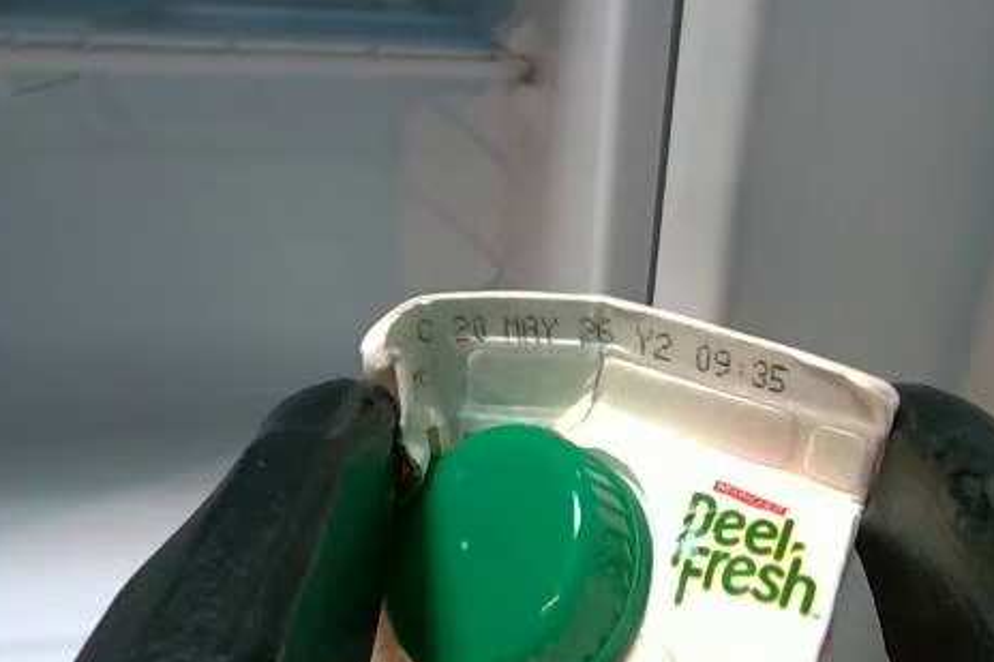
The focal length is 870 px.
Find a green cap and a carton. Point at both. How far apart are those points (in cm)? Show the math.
Green cap: at (515, 564), depth ≈ 8.5 cm
Carton: at (699, 603), depth ≈ 9.0 cm
Gap in the image plane ≈ 2.0 cm
Depth gap = 9.0 - 8.5 = 0.5 cm
Distance = √(gap in the image plane² + depth gap²) = √(2.0² + 0.5²) = 2.1 cm
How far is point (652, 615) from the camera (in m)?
0.091
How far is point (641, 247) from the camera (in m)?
0.214
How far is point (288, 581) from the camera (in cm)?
6.3
